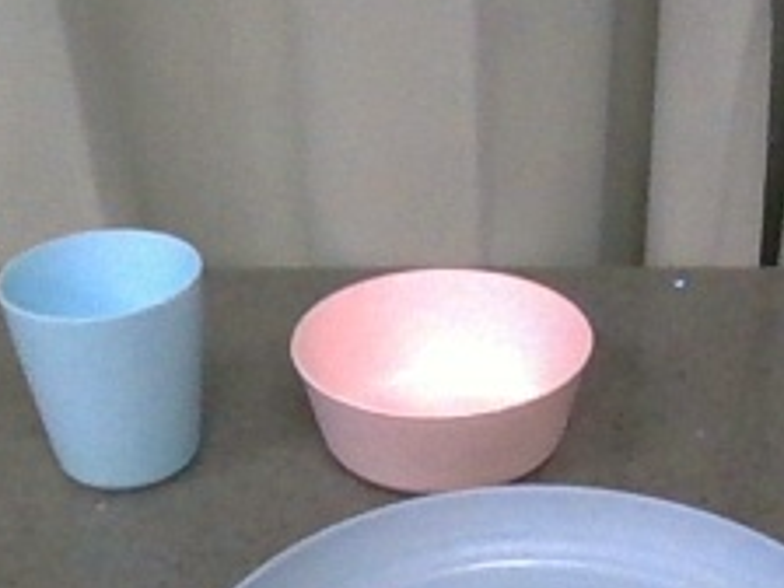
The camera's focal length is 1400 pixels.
[request] How much distance lies between the bowl seen at (442, 372) and the cup seen at (110, 344), point to point (cm)? Round it.
[reply] 16
[request] How wide do my fingers need to spread to hold the cup seen at (110, 344) (cm)? Round it.
[reply] 7
[request] Okay, and how long is the cup seen at (110, 344) (cm)? Round it.
[reply] 10
[request] Estimate depth: the cup seen at (110, 344). [cm] Round it.
[reply] 51
